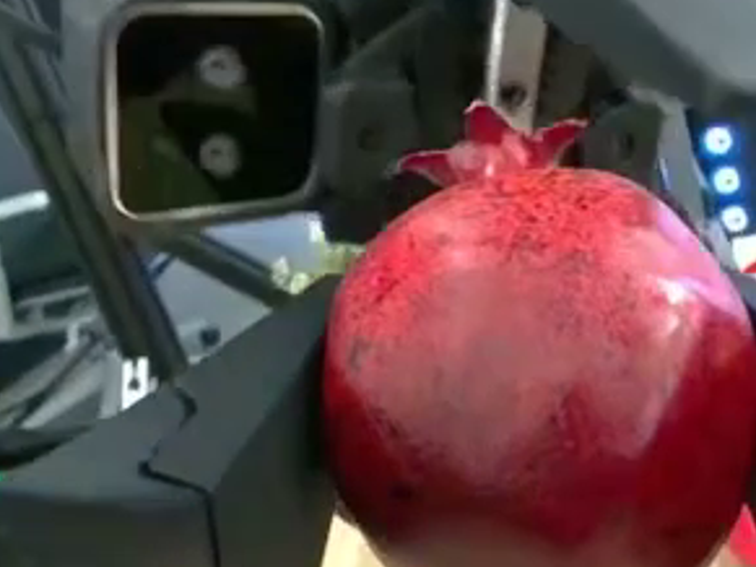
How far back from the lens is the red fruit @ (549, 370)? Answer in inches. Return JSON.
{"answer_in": 2.8}
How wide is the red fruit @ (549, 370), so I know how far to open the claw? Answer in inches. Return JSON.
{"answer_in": 1.7}
